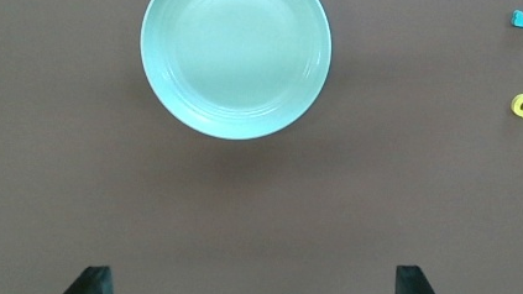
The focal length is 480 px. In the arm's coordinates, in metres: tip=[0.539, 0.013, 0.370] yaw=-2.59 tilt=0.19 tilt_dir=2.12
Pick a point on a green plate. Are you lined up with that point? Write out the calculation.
Green plate: at (237, 45)
Where the gripper would land: (275, 58)
Gap right in the image ≈ -0.042 m
Gap up in the image ≈ 0.016 m
Image right, in the arm's axes = (cos(yaw), sin(yaw)) = (cos(-2.59), sin(-2.59)) = (-0.852, -0.524)
Image up, in the arm's axes = (-sin(yaw), cos(yaw)) = (0.524, -0.852)
Move = gap right * image right + gap up * image up = -0.042 * (-0.852, -0.524) + 0.016 * (0.524, -0.852) = (0.044, 0.008) m
New position = tip + move = (0.539, 0.013) + (0.044, 0.008) = (0.583, 0.021) m
Length of the move = sqrt(0.044^2 + 0.008^2) = 0.045 m
Lined up (within 0.02 m)? 0.045 >= 0.02, so no
